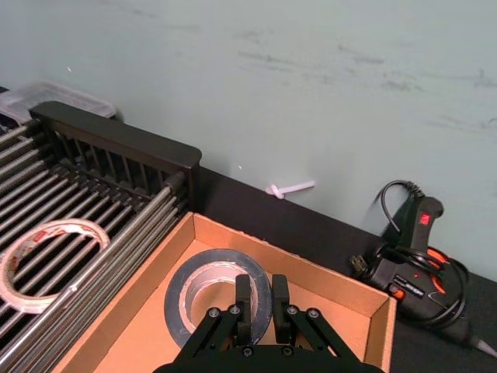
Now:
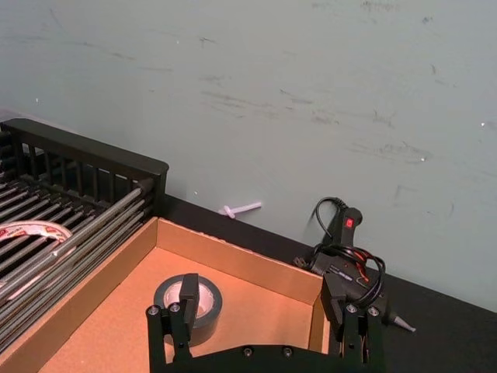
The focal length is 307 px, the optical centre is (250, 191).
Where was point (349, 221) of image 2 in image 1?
[425, 216]
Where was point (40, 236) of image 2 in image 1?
[78, 234]
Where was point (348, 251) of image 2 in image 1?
[420, 258]
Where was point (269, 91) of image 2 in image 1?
[324, 48]
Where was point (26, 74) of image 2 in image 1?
[53, 41]
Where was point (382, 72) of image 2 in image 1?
out of view
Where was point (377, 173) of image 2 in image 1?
[472, 156]
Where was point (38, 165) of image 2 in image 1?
[73, 149]
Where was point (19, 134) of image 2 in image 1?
[49, 122]
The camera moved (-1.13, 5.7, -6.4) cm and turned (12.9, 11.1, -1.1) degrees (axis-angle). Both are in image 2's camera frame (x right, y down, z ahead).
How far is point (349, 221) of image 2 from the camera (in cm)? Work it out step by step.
Same point in image 1: (425, 216)
Lens distortion: small
Corrected for the turn = (425, 216) rotated by (-12.9, -11.1, 1.1) degrees = (358, 286)
Parallax in y = 286 - 221 = 65 px
Pixels from centre = 286 - 191 = 95 px
Depth = (focal length · move down - pixels from centre · move ahead) / parallax = (307 · 5.7 - 95 · (-6.4)) / 65 = (1749.9 - (-608)) / 65 = 2357.9 / 65 = 36.3 cm
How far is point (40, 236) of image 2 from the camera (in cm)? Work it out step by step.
Same point in image 1: (78, 234)
Lens distortion: small
Corrected for the turn = (78, 234) rotated by (-12.9, -11.1, 1.1) degrees = (-28, 316)
Parallax in y = 316 - 236 = 80 px
Pixels from centre = 316 - 191 = 125 px
Depth = (focal length · move down - pixels from centre · move ahead) / parallax = (307 · 5.7 - 125 · (-6.4)) / 80 = (1749.9 - (-800)) / 80 = 2549.9 / 80 = 31.9 cm
